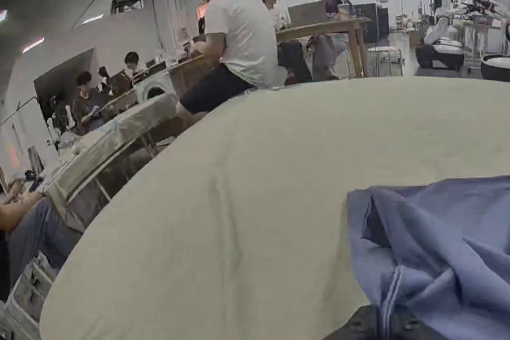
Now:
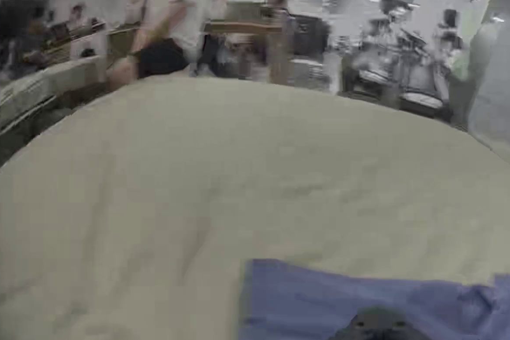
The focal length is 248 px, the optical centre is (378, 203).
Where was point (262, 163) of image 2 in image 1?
[413, 171]
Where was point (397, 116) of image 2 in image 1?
[506, 89]
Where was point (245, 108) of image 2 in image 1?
[356, 108]
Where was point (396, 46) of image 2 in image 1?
[464, 13]
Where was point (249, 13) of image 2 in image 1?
[313, 14]
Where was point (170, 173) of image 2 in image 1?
[311, 199]
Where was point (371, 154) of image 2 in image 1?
out of view
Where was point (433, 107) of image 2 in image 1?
out of view
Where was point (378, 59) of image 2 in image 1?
[447, 30]
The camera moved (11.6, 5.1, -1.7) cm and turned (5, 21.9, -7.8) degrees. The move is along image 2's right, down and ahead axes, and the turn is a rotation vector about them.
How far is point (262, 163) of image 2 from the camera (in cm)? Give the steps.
In image 1: (413, 171)
Lens distortion: too large to triangulate
Estimated depth ≈ 41.1 cm
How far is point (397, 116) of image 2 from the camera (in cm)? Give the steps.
In image 1: (506, 89)
Lens distortion: too large to triangulate
Estimated depth ≈ 98.0 cm
